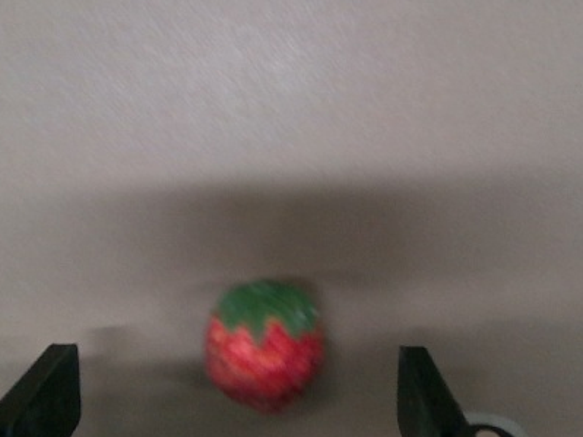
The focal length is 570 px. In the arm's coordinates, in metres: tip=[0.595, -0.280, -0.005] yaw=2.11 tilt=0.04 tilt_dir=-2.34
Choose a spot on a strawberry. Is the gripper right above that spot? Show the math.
Strawberry: at (265, 331)
Spot straight below the gripper: (239, 360)
Offset right in the picture ≈ 0.008 m
Offset up in the picture ≈ 0.015 m
Picture right, in the arm's axes = (cos(yaw), sin(yaw)) = (cos(2.11), sin(2.11)) = (-0.513, 0.858)
Picture up, in the arm's axes = (-sin(yaw), cos(yaw)) = (-0.858, -0.513)
Move = offset right × picture right + offset up × picture up = 0.008 × (-0.513, 0.858) + 0.015 × (-0.858, -0.513) = (-0.017, -0.001) m
Goal = tip + move = (0.595, -0.280) + (-0.017, -0.001) = (0.578, -0.281) m
Distance to move = √((-0.017)² + (-0.001)²) = 0.017 m
Lined up (within 0.02 m)? 0.017 < 0.02, so yes
